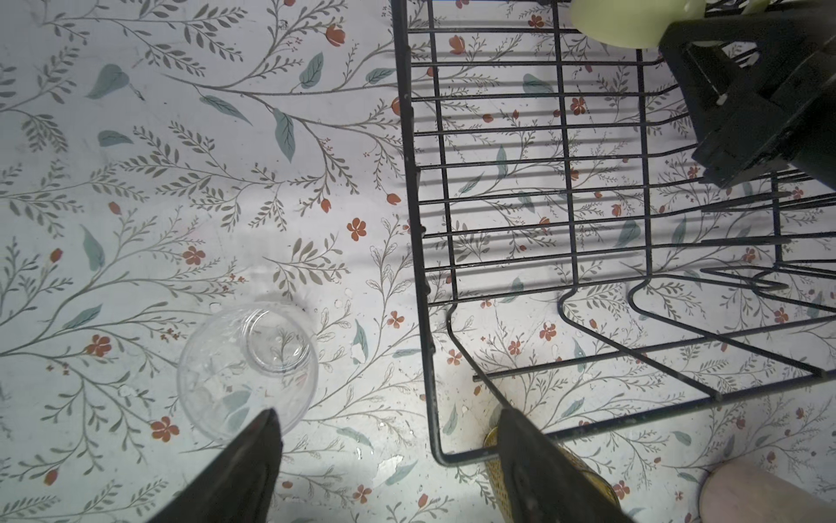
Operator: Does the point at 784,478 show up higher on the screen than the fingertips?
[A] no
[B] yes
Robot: [A]
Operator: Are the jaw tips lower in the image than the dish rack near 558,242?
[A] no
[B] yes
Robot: [B]
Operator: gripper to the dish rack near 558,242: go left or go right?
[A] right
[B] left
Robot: [A]
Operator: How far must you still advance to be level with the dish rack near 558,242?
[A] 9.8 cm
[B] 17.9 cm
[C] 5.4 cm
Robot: [B]
